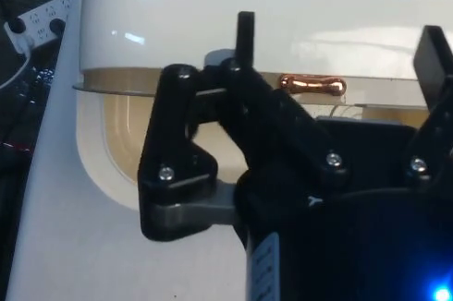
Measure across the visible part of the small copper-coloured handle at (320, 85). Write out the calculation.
True span ≈ 4.3 cm
Opposite edges: (279, 83), (345, 87)
Apparent span = sqrt((345 - 279)^2 + (87 - 83)^2) = 66 px
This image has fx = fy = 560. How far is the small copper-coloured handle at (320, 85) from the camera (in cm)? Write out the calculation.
Depth = focal length * true span / apparent span = 560 * 4.3 / 66 = 36.5 cm
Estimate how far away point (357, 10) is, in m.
0.383
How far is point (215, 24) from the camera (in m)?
0.374
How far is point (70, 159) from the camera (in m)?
0.628
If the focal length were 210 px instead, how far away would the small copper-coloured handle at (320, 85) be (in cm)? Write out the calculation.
Depth = focal length * true span / apparent span = 210 * 4.3 / 66 = 13.7 cm
